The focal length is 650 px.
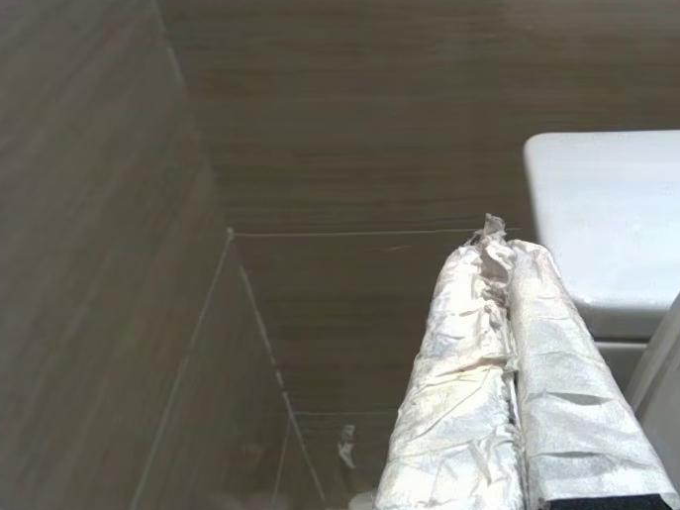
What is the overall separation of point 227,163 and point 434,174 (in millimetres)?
188

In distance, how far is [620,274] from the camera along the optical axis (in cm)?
35.3

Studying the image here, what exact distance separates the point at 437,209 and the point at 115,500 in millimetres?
373

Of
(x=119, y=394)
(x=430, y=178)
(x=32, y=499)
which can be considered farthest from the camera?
(x=430, y=178)

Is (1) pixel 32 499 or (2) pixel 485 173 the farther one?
(2) pixel 485 173

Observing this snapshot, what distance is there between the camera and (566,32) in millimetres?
500

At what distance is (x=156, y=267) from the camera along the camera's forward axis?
538 millimetres

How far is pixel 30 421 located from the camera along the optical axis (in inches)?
14.72

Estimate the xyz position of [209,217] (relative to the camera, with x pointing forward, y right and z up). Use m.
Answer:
(0.641, -0.121, 0.035)

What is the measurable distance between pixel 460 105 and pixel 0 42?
332 mm

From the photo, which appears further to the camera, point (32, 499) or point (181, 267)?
point (181, 267)

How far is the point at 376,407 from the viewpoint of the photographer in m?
0.849

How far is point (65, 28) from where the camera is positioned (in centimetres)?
42.8

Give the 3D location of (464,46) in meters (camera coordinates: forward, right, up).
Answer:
(0.515, 0.101, 0.167)

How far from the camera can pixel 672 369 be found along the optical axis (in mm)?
289

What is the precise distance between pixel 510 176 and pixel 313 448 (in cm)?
49.8

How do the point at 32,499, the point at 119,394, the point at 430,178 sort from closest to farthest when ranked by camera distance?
1. the point at 32,499
2. the point at 119,394
3. the point at 430,178

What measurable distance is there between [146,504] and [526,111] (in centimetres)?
44.4

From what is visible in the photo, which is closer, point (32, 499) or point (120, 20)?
point (32, 499)

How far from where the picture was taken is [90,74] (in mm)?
451

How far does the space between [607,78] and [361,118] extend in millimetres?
212

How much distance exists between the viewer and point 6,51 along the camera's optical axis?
374 millimetres

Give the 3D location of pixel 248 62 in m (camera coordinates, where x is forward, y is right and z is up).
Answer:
(0.541, -0.070, 0.154)
